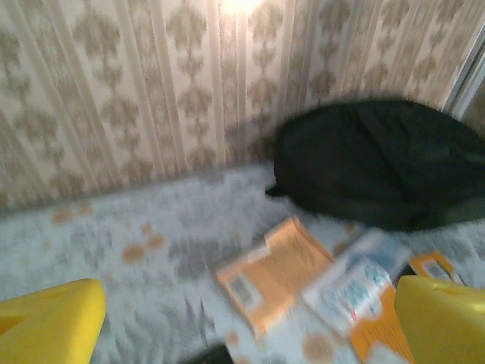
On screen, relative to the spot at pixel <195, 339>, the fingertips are higher.
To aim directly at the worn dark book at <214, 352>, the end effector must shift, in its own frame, down.
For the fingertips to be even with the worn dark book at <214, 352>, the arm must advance 7 in.
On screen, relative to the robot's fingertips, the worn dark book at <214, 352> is lower.
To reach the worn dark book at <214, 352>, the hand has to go left.
